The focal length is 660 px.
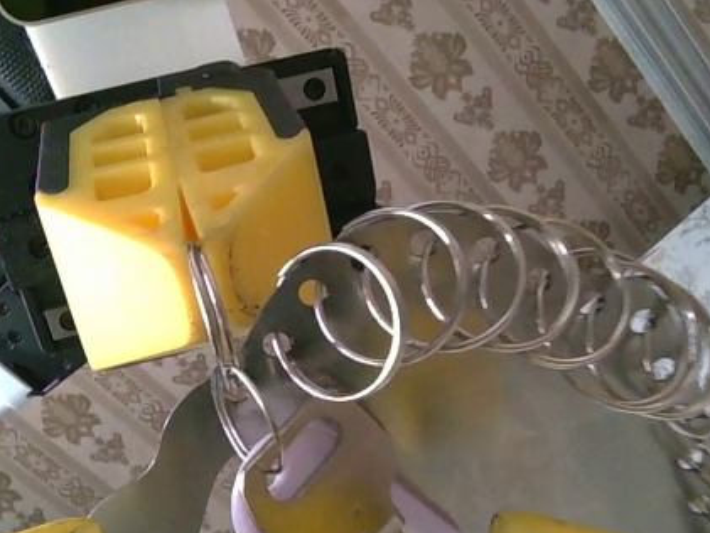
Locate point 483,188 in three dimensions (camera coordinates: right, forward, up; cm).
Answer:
(13.9, 74.6, 8.6)

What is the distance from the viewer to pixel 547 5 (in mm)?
706

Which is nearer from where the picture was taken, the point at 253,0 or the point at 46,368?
the point at 46,368

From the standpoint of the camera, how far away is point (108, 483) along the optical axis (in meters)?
0.757

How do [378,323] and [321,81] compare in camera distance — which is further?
[321,81]

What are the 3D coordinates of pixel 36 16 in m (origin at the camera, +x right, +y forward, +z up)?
(-0.073, 0.146, 0.057)

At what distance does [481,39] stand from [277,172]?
2.119 ft

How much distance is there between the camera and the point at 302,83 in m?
0.180

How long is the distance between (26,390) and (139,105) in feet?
0.626

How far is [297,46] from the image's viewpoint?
2.194 feet

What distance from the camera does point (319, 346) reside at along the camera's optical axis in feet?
0.351

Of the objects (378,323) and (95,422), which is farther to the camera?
(95,422)

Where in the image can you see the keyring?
(537,287)

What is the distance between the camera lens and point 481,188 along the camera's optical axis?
2.448 ft

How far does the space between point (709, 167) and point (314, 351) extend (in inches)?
31.25

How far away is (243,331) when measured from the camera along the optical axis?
3.90 inches

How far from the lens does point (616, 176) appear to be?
773mm

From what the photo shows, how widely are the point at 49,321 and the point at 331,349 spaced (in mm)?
106
